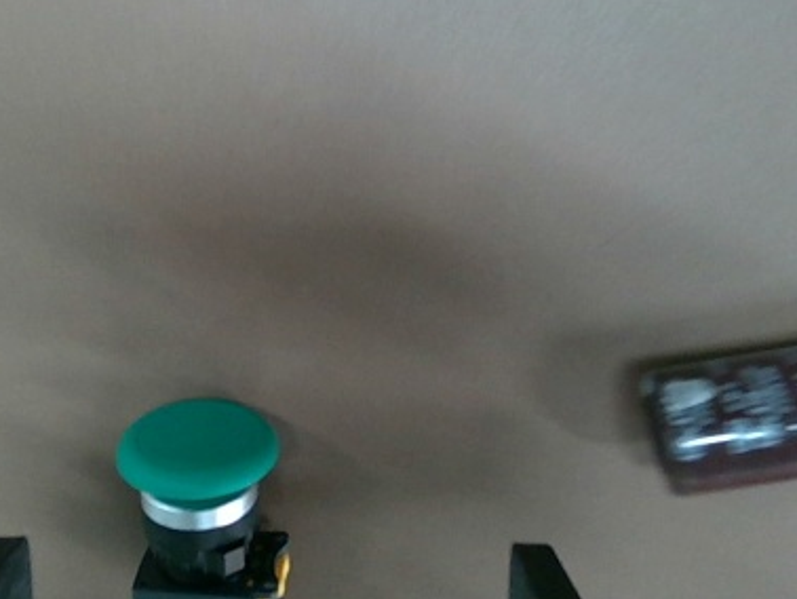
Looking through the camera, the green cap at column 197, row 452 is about 19.4 cm away.
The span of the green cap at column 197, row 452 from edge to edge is 3.8 cm.
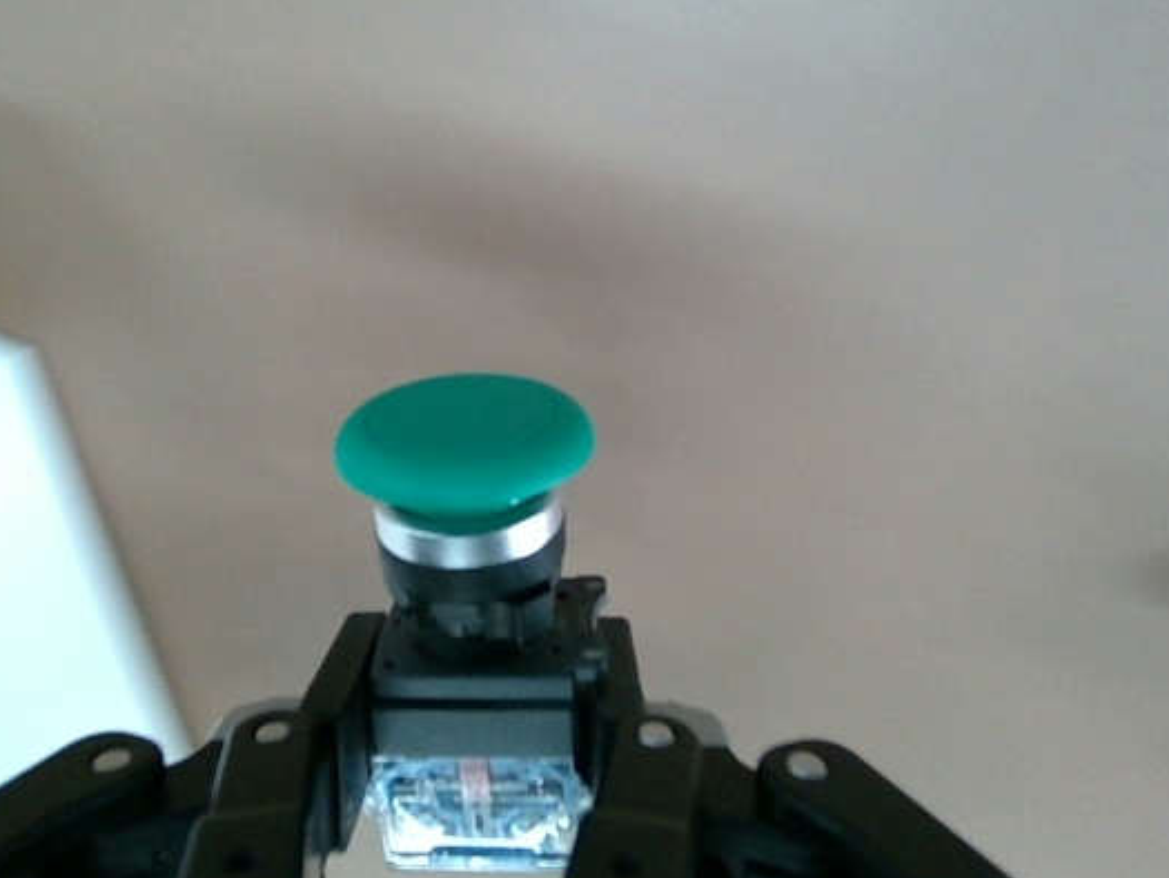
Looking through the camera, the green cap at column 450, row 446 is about 13.0 cm away.
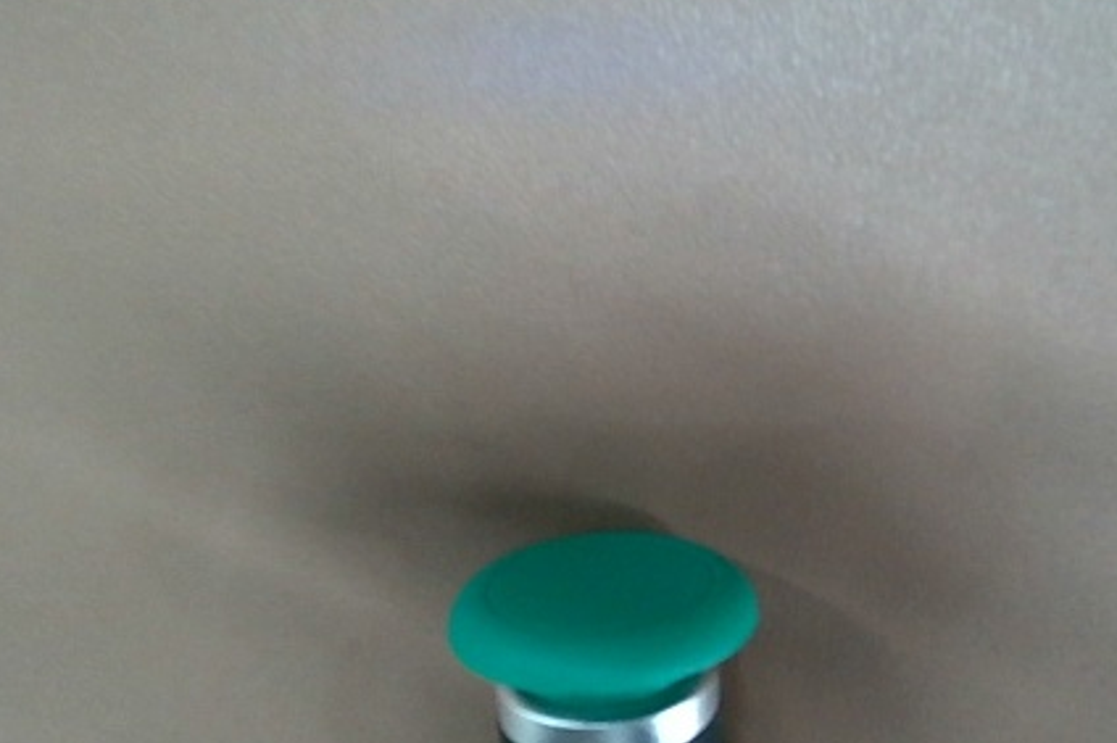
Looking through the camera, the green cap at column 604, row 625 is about 12.3 cm away.
